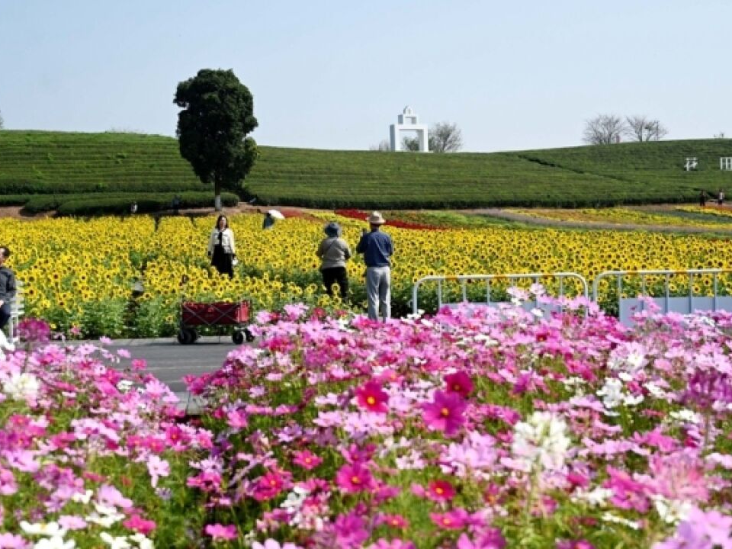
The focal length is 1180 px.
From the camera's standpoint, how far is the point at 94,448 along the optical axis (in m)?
4.99

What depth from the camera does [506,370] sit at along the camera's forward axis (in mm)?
6553

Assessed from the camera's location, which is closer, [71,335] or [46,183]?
[71,335]

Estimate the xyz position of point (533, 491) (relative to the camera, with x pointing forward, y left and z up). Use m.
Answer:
(3.57, -0.50, -0.65)

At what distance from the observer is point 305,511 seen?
13.8 ft

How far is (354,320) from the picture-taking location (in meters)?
8.10

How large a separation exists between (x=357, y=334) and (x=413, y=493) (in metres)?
3.50

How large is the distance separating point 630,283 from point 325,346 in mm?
12983

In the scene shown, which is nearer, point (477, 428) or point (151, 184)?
point (477, 428)

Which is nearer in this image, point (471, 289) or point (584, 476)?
point (584, 476)

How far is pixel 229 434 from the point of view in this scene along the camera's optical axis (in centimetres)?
654

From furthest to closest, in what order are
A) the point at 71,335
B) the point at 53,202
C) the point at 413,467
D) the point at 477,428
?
1. the point at 53,202
2. the point at 71,335
3. the point at 477,428
4. the point at 413,467

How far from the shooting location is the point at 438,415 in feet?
13.7

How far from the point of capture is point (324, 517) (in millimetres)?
4376

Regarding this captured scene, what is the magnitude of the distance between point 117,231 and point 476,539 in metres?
33.4

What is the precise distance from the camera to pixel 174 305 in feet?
62.5

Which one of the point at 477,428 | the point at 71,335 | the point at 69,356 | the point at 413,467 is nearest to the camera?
the point at 413,467

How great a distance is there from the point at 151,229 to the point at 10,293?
23.6 metres

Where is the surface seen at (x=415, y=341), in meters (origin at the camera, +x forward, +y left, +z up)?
(7.71, -0.32, -0.44)

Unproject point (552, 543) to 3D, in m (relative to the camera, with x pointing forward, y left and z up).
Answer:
(4.08, -0.64, -0.92)

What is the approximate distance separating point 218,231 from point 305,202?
48951 millimetres

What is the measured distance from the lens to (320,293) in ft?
70.8

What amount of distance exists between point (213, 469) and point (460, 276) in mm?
7840
